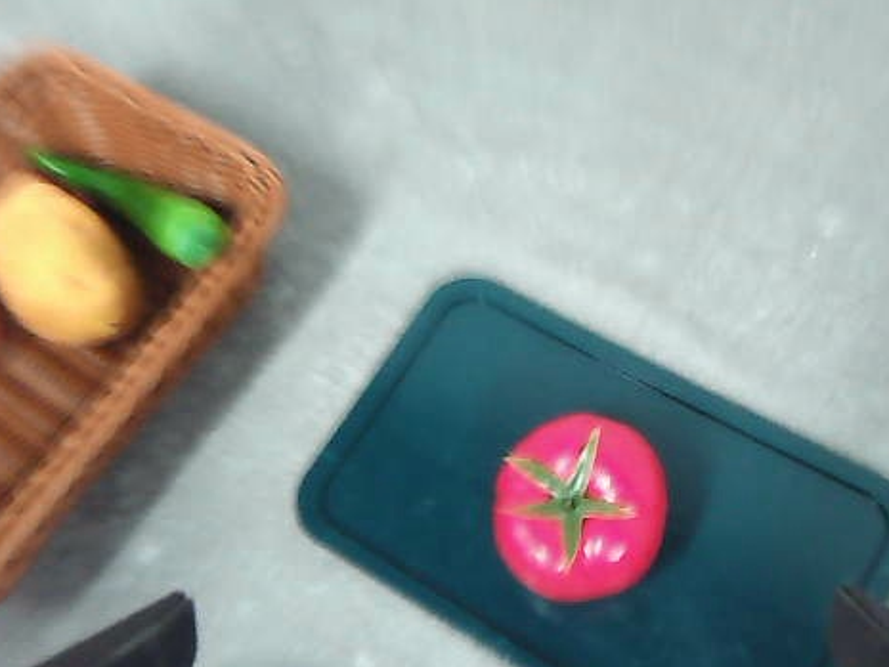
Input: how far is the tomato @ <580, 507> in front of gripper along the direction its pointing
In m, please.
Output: about 0.208 m
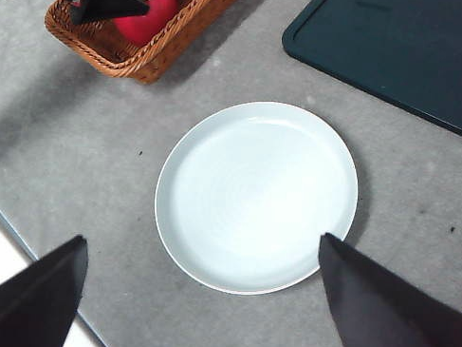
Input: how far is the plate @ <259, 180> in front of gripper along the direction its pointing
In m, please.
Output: about 0.258 m
